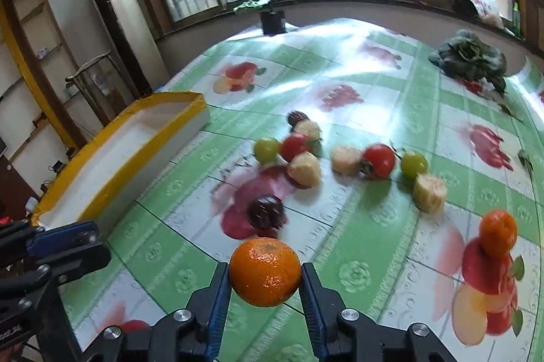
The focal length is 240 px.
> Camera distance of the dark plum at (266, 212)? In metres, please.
0.173
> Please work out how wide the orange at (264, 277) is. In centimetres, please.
3.4
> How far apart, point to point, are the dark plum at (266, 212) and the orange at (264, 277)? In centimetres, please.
7.8
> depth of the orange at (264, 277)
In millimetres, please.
101
